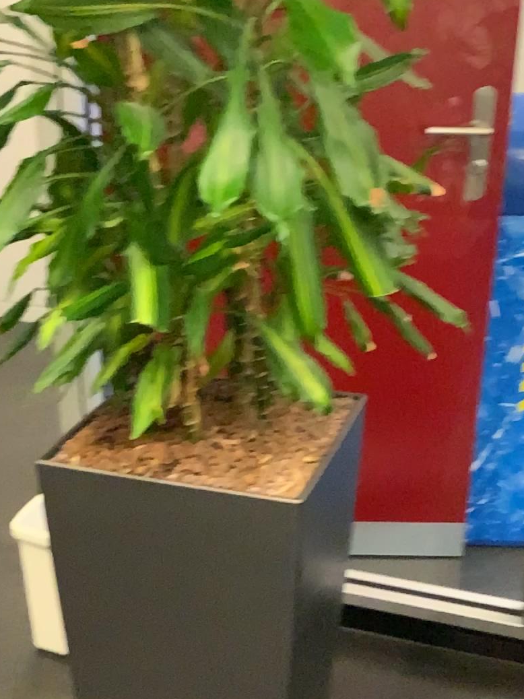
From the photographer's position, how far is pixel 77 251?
1413 millimetres

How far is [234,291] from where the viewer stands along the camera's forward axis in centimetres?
159

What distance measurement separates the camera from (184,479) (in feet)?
4.76

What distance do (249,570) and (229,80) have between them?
0.63 meters

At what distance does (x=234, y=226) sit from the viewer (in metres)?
1.41

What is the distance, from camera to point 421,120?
2.31 m

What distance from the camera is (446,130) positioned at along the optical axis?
1.77 meters

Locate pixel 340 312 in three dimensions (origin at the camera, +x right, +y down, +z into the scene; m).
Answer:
(0.12, -0.06, 1.70)

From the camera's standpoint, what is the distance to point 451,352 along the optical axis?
8.20ft

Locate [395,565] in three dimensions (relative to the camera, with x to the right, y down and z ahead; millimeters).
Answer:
(332, 533, 2640)

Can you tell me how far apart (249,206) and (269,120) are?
0.37ft

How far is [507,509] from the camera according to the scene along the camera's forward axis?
2699mm

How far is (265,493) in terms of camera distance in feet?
4.61

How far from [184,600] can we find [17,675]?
883 millimetres

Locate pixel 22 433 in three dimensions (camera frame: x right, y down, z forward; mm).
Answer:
(-751, 263, 3349)
